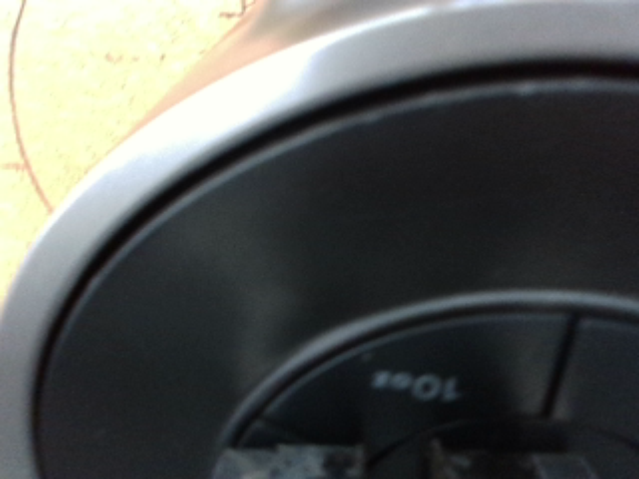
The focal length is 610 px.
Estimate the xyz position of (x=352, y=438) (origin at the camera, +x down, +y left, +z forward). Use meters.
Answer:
(0.021, -0.002, 0.065)

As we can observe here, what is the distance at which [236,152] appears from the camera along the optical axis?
5.0cm

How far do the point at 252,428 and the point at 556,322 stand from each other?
33 mm

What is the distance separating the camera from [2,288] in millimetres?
444

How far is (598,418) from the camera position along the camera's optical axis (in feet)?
0.199

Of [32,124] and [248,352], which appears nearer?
[248,352]

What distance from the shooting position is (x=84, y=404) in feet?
0.214

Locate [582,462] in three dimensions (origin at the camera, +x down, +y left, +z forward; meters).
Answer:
(0.023, -0.026, 0.062)

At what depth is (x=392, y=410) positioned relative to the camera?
0.204ft

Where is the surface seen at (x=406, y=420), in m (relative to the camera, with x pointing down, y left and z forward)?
(0.019, -0.008, 0.063)

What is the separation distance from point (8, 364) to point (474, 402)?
0.048 metres

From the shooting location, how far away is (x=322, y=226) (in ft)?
0.173

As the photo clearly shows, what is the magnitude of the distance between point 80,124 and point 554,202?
37.5 cm

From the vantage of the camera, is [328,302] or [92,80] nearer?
[328,302]

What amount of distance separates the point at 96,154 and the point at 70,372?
1.153 ft

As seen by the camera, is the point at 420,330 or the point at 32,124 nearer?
the point at 420,330

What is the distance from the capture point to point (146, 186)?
5.2cm

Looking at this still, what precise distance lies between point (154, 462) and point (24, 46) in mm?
353

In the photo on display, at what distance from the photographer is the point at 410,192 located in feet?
0.166

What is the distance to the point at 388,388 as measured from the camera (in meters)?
0.061
